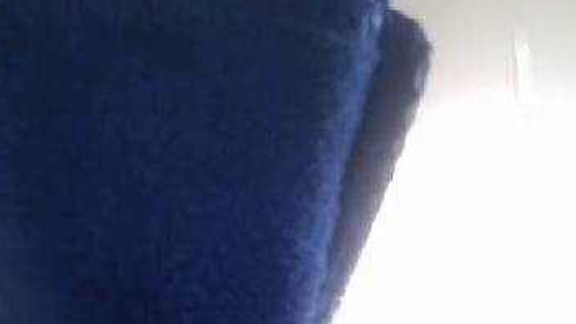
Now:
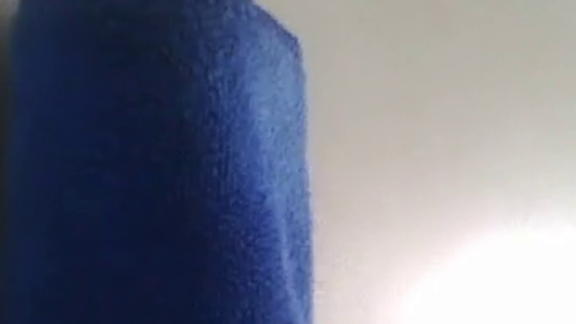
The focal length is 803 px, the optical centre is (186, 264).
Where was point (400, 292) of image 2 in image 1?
hidden
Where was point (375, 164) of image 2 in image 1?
hidden
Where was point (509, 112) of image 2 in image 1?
hidden
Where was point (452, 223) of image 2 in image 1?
hidden
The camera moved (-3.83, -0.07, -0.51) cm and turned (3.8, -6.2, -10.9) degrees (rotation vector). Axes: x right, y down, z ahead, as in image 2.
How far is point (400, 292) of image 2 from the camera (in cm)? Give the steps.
Match in image 1: hidden, so can't triangulate
Depth by eye ~ 25.1 cm
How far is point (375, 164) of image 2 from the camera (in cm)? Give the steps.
Match in image 1: hidden, so can't triangulate
Depth by eye ~ 24.0 cm
